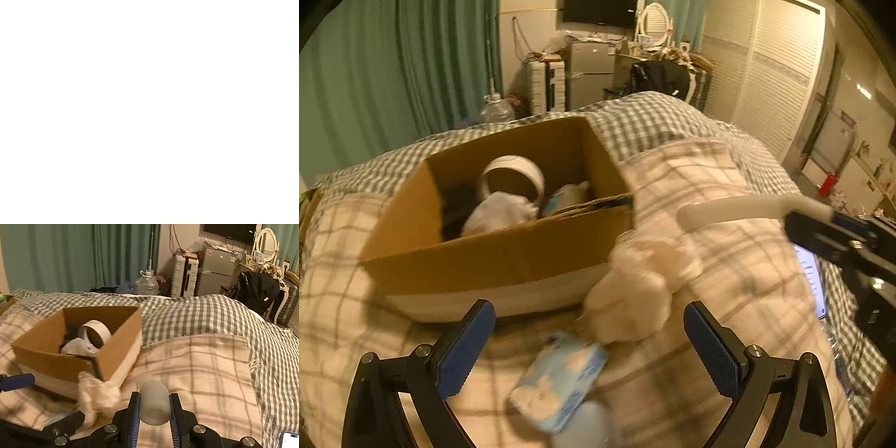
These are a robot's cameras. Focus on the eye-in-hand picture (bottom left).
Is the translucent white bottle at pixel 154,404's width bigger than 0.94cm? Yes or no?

yes

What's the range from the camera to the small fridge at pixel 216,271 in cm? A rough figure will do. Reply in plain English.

The distance from the camera to the small fridge at pixel 216,271 is 168cm.

